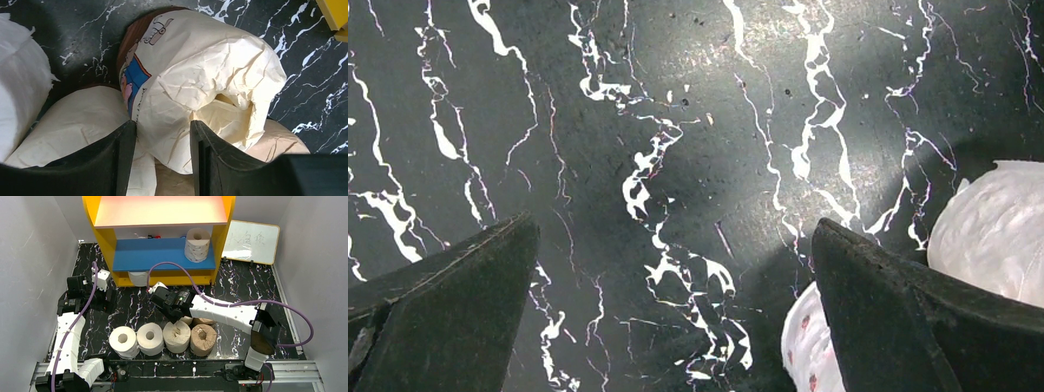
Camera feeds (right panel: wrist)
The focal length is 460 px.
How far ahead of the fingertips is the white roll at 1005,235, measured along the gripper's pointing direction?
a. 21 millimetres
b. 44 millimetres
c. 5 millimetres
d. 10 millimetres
b
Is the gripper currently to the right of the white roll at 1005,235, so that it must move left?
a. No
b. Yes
a
